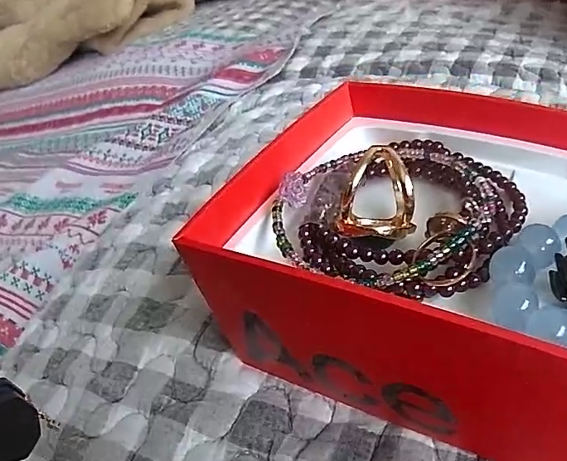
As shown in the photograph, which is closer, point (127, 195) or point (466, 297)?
point (466, 297)

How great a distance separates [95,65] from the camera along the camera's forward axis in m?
0.692

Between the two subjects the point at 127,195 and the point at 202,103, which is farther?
the point at 202,103

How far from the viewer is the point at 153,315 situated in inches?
8.03

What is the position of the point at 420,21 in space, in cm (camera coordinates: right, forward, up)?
(11.7, 45.6, 21.0)

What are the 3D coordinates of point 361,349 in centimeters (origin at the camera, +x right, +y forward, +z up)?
(1.9, 11.9, -2.9)

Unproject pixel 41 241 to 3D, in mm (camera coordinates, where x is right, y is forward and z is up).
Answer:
(-195, 380, 4)

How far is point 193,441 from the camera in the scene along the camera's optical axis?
153mm

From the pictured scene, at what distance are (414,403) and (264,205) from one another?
0.255ft

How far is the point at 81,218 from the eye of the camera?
0.363m

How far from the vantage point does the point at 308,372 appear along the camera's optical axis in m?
0.147

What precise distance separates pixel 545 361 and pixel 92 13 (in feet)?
2.488

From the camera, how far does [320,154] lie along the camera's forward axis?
17.9 centimetres

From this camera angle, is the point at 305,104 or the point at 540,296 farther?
the point at 305,104

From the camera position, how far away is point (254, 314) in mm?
140

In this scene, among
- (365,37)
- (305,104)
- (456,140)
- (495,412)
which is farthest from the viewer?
(365,37)

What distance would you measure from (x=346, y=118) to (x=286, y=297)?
0.093 metres

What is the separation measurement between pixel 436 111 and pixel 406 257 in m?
0.067

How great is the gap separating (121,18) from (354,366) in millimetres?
679

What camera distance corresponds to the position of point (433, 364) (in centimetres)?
10.5

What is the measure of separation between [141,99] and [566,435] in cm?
55.0

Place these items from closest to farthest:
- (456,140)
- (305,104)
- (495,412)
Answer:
1. (495,412)
2. (456,140)
3. (305,104)

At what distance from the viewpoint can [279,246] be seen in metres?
0.146
